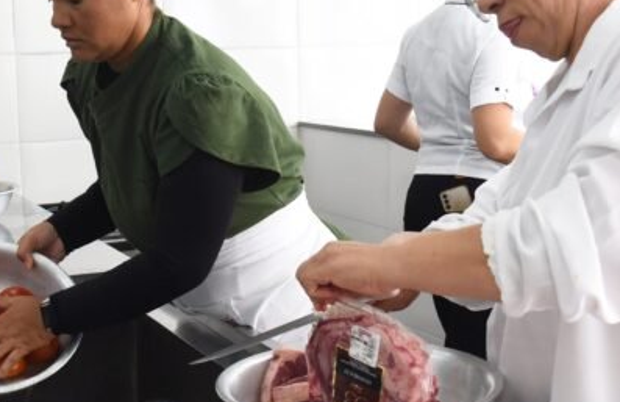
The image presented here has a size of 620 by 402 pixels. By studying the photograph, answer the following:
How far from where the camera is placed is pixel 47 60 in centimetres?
335

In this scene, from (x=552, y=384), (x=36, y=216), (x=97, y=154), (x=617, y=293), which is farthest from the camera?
(x=36, y=216)

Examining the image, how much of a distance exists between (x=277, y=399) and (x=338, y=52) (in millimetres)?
2845

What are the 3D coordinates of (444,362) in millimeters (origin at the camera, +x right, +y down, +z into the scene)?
(161, 194, 1278)

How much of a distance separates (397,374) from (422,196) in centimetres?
188

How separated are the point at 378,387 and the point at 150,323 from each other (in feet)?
2.80

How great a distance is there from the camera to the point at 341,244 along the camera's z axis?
3.81 ft

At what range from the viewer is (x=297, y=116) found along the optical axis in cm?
389

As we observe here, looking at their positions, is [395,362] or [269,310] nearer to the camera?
[395,362]

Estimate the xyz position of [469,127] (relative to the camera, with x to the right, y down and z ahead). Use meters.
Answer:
(0.43, -0.20, 2.85)

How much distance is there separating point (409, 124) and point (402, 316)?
731 mm

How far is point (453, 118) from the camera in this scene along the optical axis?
2860 mm

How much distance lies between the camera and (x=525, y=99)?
2740 millimetres

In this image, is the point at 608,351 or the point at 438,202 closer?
the point at 608,351

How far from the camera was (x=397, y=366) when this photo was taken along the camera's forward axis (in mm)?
1092

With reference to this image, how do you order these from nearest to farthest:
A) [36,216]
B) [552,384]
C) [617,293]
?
[617,293] → [552,384] → [36,216]

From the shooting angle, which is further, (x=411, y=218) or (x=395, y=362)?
(x=411, y=218)

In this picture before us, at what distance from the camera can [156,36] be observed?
1624 millimetres

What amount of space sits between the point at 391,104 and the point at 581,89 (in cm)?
188

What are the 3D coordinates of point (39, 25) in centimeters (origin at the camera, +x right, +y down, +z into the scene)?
(-87, -56, 332)

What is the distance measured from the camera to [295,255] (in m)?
1.82

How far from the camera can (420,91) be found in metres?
2.91

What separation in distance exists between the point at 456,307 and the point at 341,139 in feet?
3.19
